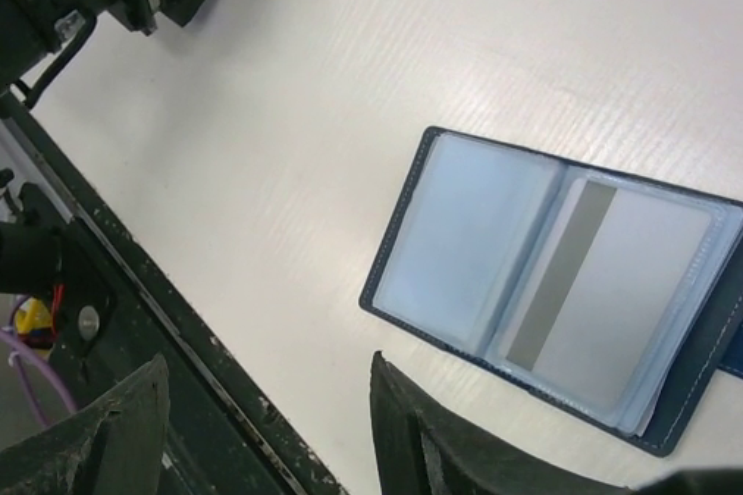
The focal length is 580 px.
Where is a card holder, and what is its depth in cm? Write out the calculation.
Position in the image: (570, 276)
Edges: (407, 184), (727, 342)
Size in pixels = √((727 - 407)² + (342 - 184)²) = 357 px
Real size ≈ 15.7 cm
Depth = focal length · real size / size in pixels = 580 · 15.7 / 357 = 25.5 cm
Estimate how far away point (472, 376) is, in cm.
28.2
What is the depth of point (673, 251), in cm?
22.5
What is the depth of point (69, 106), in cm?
53.8
